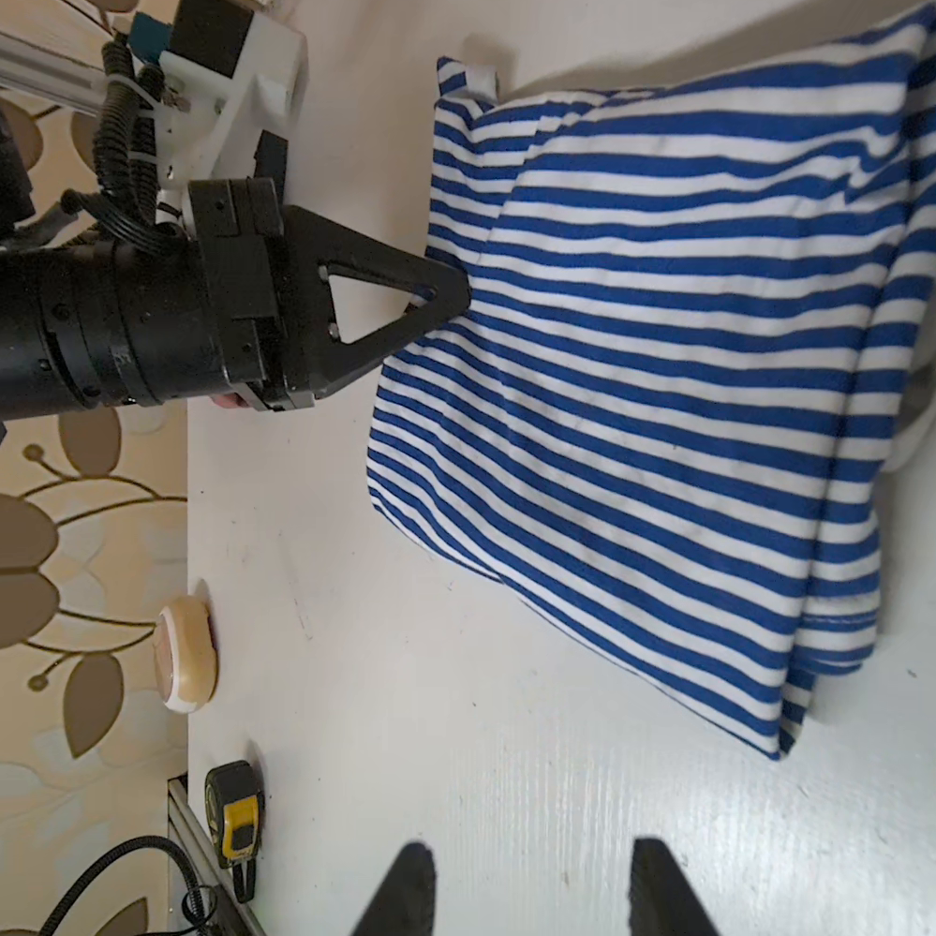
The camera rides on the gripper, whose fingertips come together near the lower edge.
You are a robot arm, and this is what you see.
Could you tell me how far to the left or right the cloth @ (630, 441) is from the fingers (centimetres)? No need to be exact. right: 4
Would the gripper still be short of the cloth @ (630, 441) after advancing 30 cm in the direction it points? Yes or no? No.
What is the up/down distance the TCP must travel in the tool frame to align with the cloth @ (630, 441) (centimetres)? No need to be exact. up: 2
